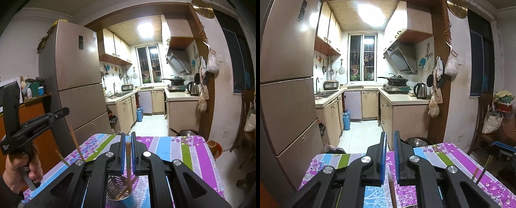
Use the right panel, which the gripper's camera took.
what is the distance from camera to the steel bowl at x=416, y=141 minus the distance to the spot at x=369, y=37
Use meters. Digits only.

-1.49

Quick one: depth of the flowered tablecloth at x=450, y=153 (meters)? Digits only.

0.53

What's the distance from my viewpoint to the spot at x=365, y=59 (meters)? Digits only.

3.15

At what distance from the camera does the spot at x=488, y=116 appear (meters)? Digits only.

1.26

